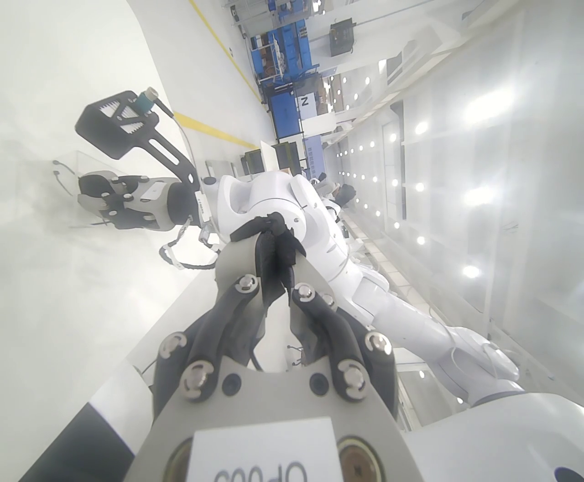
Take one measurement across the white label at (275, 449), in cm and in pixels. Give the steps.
Physical size ~ 3.5 cm
Edge pixels: (190, 449), (336, 449)
Size in the image = 336 - 190 = 146 px
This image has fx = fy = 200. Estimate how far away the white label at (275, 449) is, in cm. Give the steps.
Depth = focal length * physical size / size in the image = 200 * 3.5 / 146 = 4.8 cm
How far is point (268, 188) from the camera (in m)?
0.25
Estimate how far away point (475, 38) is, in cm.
343.8
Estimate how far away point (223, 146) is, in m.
2.44
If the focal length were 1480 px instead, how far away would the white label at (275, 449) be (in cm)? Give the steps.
Depth = focal length * physical size / size in the image = 1480 * 3.5 / 146 = 35.5 cm
